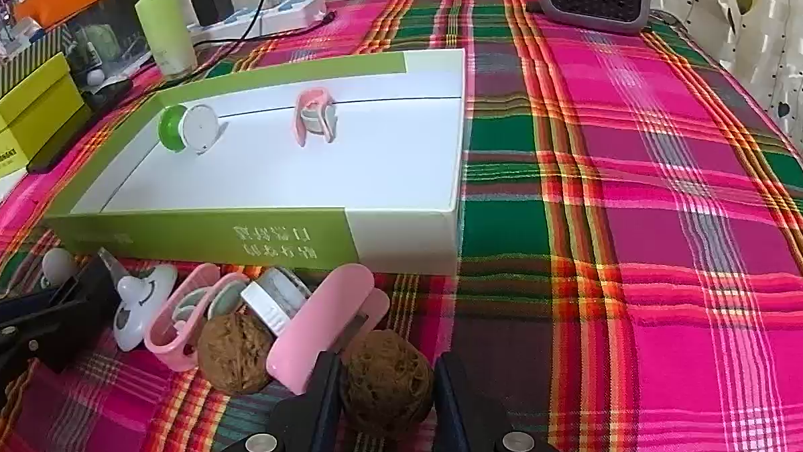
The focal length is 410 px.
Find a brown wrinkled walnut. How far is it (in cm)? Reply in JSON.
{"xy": [388, 384], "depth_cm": 10.2}
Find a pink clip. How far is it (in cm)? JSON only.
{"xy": [347, 296], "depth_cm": 13.3}
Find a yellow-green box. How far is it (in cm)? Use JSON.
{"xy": [57, 94], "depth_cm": 39.6}
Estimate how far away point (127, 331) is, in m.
0.15
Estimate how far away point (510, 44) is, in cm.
30.6
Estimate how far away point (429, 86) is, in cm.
24.3
